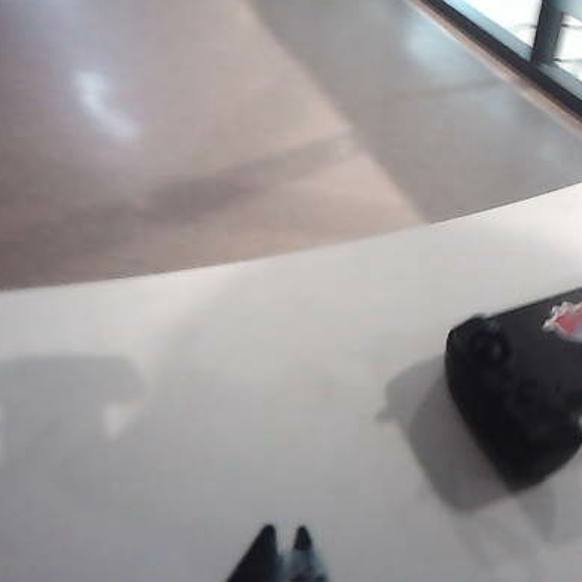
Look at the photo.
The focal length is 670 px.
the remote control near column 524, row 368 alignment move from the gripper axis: 11.8 cm to the right, then 17.4 cm down
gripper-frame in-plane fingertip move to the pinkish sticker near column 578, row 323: 16.4 cm to the right, then 16.9 cm down
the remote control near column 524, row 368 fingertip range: 35.1 cm
